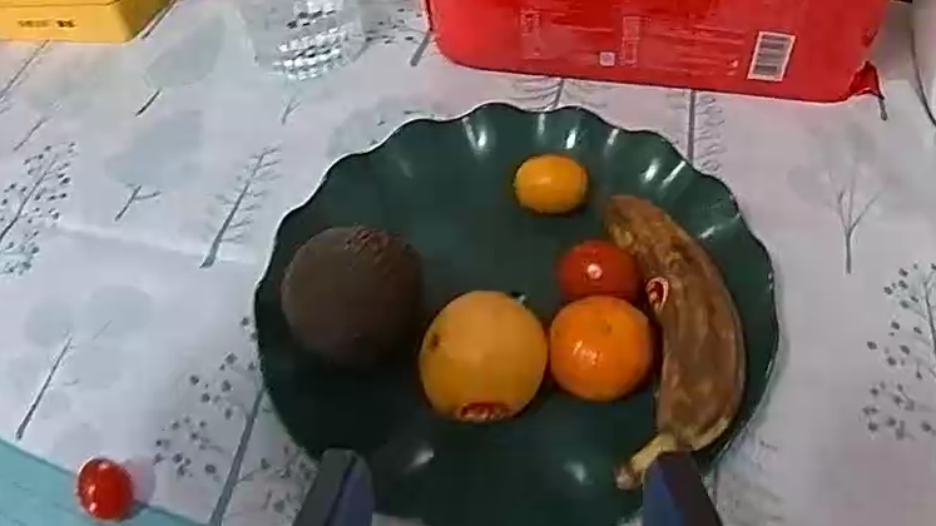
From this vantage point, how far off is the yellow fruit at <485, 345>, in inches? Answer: 11.8 in
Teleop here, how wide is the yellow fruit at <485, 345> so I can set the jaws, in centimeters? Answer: 5.0 cm
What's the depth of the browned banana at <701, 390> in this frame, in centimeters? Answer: 29.3 cm
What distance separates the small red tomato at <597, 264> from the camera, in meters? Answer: 0.343 m
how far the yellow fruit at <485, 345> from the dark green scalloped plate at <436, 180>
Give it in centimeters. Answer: 13.9 cm
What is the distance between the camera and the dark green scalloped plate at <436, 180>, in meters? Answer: 0.411 m
